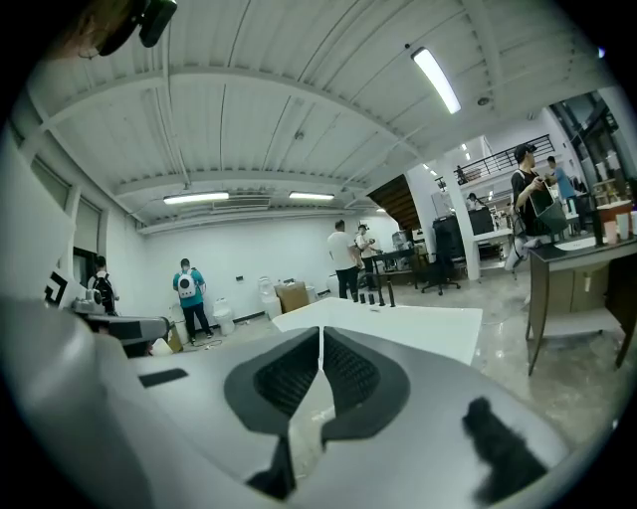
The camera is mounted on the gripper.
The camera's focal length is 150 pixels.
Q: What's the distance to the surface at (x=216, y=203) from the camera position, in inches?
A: Approx. 110.6 in.
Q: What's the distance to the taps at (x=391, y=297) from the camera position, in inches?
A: Approx. 40.9 in.
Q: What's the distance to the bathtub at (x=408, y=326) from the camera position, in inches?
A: Approx. 36.0 in.
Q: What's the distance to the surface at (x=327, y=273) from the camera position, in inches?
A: Approx. 193.3 in.
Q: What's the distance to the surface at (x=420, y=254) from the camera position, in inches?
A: Approx. 109.9 in.
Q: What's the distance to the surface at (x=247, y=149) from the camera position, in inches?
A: Approx. 75.8 in.
